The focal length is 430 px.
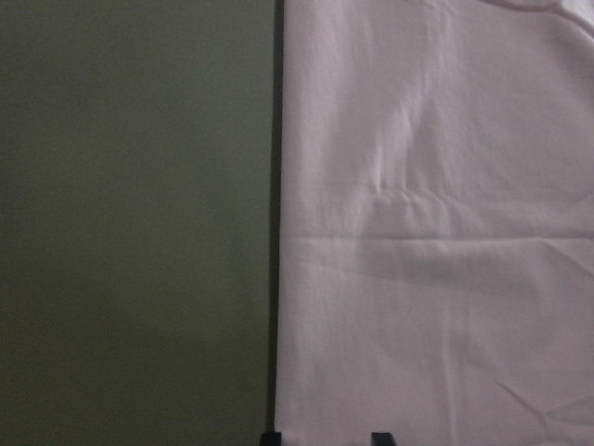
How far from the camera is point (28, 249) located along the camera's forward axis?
0.154 metres

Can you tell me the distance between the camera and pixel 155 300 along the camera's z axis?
0.161m

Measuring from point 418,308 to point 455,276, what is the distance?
0.89 inches

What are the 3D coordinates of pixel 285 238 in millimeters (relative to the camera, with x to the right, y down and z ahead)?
(-5, 5, 175)

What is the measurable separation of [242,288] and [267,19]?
0.115 meters

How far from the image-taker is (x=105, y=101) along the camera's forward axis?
0.546ft

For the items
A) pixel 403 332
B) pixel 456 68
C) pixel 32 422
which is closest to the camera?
pixel 32 422

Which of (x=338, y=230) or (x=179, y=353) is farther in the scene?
(x=338, y=230)

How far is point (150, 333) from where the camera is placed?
15.9cm

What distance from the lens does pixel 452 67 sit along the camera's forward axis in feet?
0.663

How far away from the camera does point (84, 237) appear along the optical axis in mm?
159

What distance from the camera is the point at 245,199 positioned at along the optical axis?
0.571ft

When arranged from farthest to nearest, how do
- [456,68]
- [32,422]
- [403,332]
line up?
[456,68] → [403,332] → [32,422]

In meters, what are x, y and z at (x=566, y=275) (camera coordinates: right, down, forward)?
(0.126, 0.023, 0.201)

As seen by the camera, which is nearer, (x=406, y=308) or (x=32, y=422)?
(x=32, y=422)

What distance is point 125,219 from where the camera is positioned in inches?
6.40

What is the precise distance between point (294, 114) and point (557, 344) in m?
0.156

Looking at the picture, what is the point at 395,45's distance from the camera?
0.197 metres

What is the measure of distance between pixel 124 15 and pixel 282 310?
0.134 m

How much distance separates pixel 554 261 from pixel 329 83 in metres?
0.132

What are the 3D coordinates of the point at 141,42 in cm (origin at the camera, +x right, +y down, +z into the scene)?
(-6.2, -7.3, 17.3)

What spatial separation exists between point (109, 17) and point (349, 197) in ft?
0.396

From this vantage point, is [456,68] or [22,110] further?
[456,68]
